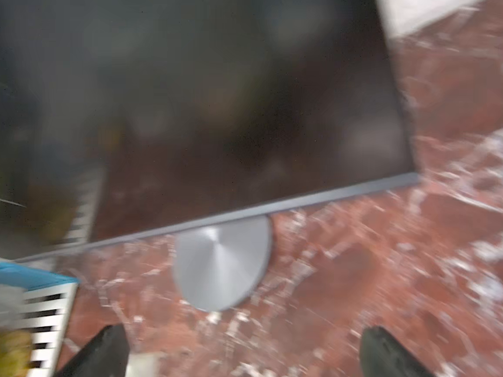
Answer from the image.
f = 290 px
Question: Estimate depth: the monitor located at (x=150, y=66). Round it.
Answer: Around 6 inches.

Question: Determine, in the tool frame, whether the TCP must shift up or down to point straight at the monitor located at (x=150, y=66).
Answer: Up.

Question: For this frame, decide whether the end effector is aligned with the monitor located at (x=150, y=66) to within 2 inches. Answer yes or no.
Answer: No.

